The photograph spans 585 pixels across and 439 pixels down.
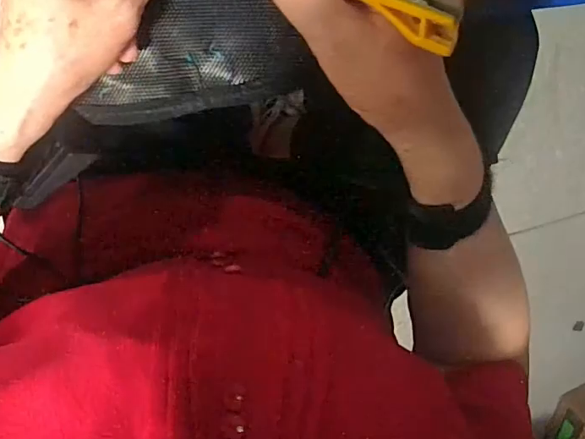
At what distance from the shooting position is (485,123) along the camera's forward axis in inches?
19.07

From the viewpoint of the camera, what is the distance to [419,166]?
0.923 ft

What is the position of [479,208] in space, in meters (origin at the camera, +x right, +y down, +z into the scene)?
(0.114, -0.002, 0.298)

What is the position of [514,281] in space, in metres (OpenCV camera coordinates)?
(0.155, 0.047, 0.333)

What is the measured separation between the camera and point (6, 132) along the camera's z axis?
221 mm

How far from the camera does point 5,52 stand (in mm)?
203

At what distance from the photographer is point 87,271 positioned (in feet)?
1.122

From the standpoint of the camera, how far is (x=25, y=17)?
0.653ft

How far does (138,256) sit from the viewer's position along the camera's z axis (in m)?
0.354

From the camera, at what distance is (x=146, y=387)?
19.3cm

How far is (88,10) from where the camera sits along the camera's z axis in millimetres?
208
